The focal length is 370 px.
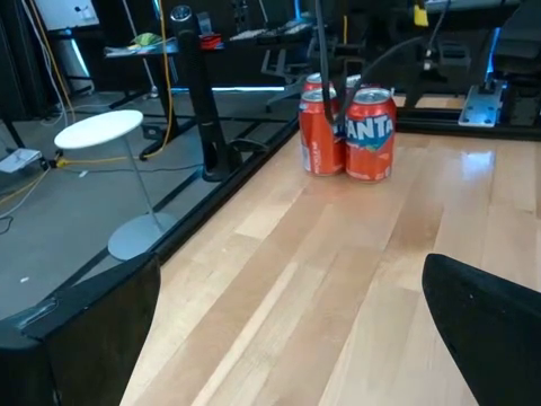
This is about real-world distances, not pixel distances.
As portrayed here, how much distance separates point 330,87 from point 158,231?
5.962ft

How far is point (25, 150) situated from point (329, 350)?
4076mm

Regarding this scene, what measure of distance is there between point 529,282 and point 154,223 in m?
2.056

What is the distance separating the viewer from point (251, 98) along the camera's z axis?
13.070 ft

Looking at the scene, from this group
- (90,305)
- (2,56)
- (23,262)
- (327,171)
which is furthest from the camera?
(2,56)

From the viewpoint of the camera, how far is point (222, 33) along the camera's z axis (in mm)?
2682

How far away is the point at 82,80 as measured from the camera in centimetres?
519.7

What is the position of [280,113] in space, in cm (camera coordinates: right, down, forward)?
(8.5, -86.0, 353.2)

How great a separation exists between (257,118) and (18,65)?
312.8cm

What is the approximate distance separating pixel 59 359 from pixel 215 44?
2725mm

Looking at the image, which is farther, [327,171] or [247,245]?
[327,171]

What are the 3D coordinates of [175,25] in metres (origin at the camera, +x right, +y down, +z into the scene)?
(-0.610, -1.133, 2.295)

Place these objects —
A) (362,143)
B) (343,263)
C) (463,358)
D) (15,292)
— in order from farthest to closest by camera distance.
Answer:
1. (15,292)
2. (362,143)
3. (343,263)
4. (463,358)

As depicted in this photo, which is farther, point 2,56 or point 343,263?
point 2,56

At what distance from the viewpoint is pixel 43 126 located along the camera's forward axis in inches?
171.41

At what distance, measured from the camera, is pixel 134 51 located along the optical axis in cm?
290.4

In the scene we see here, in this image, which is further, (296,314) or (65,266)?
(65,266)

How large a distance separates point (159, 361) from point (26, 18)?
5.313 metres

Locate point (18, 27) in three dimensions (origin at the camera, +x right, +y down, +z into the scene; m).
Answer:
(-2.940, -2.048, 4.053)

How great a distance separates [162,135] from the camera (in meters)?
3.416

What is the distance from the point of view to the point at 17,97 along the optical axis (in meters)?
4.274

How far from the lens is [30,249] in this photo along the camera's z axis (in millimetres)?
2217

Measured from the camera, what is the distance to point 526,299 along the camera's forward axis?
0.252ft
